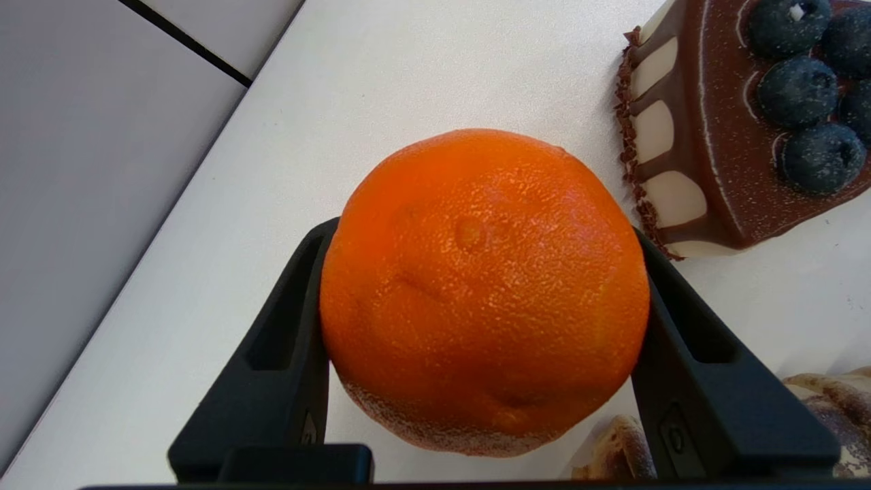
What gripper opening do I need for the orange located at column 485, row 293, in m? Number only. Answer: 0.06
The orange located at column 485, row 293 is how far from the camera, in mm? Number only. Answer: 71
